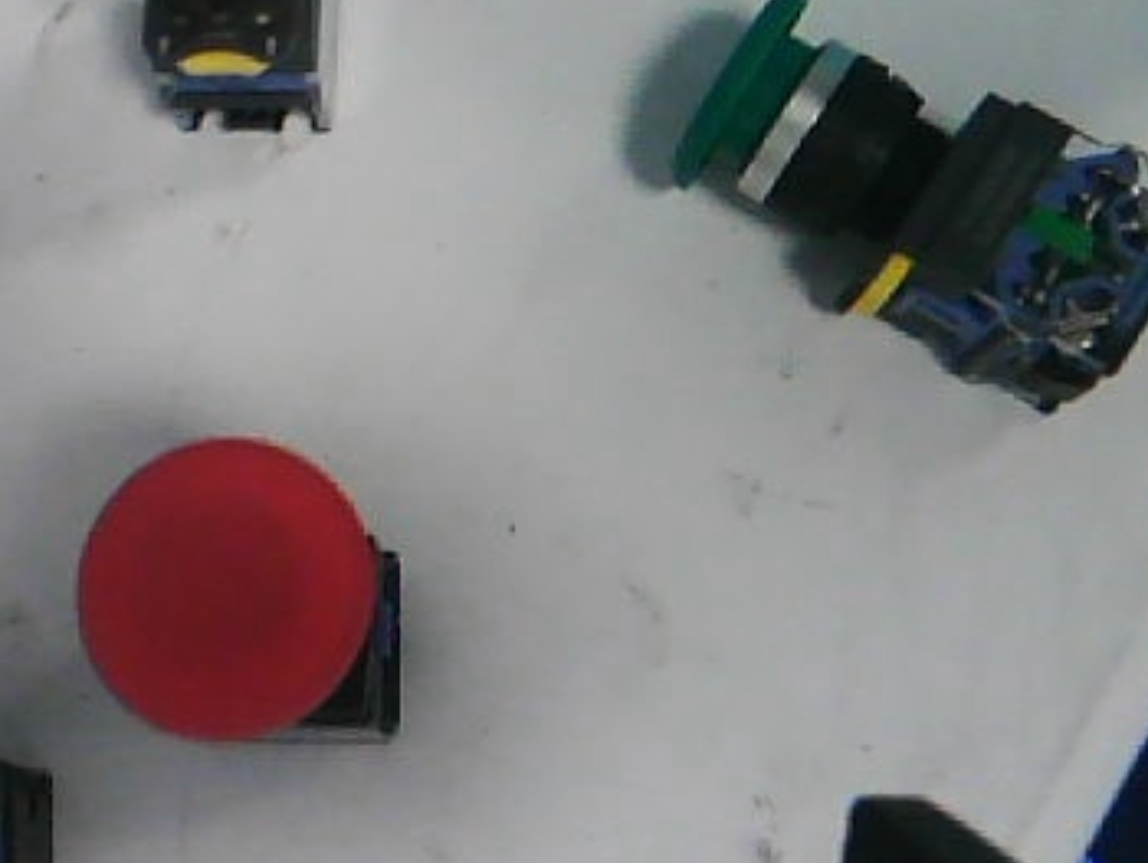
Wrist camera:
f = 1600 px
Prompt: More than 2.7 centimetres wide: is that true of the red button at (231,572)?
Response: Yes

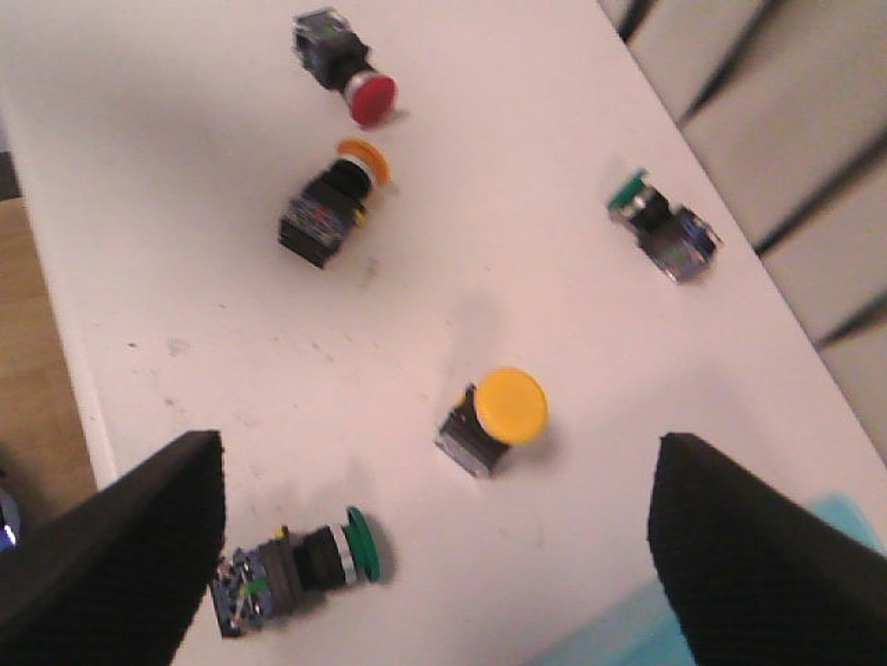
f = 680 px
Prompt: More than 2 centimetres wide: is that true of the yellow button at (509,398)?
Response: Yes

